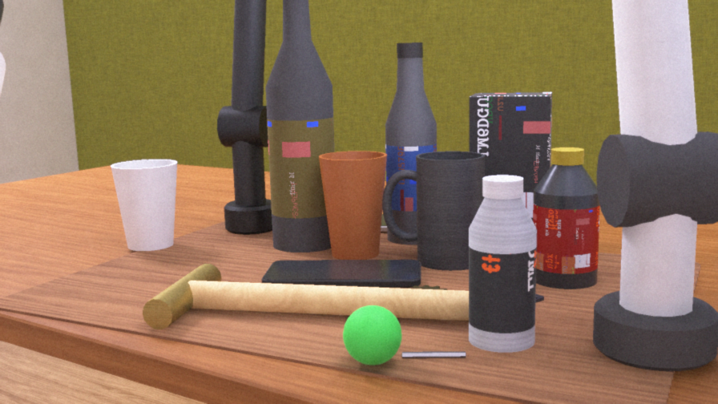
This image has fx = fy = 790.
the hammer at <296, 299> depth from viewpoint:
0.673 meters
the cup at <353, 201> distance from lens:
0.836 meters
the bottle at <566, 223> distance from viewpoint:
0.724 meters
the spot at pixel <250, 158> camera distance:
0.982 meters
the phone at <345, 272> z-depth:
0.779 meters
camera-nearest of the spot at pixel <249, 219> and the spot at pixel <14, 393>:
The spot at pixel <249, 219>
